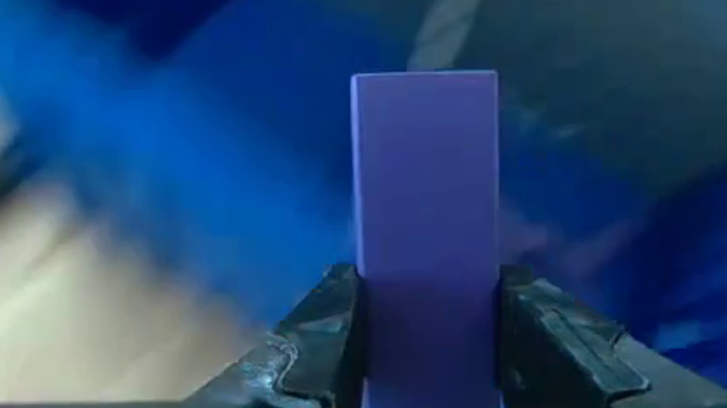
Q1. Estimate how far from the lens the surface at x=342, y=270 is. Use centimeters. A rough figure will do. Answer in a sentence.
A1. The depth of the surface at x=342, y=270 is 10 cm.

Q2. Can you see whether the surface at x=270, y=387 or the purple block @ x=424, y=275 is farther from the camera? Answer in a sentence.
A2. Between the surface at x=270, y=387 and the purple block @ x=424, y=275, the more distant from the lens is the purple block @ x=424, y=275.

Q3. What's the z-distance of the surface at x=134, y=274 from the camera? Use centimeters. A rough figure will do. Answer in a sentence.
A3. From the lens, the surface at x=134, y=274 is about 36 cm away.

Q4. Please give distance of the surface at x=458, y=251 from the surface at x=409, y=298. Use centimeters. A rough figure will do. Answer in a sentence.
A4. The surface at x=409, y=298 lies at a distance from the surface at x=458, y=251 of about 1 cm.

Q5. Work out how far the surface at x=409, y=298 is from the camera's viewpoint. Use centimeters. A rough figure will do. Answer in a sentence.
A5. The camera is separated from the surface at x=409, y=298 by 10 cm.

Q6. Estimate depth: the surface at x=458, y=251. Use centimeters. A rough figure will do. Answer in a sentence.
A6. The surface at x=458, y=251 lies at roughly 10 cm from the camera.

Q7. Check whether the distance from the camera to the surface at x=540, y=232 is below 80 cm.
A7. Yes

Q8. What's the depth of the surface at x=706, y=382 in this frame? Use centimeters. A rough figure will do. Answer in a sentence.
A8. The camera is separated from the surface at x=706, y=382 by 6 cm.

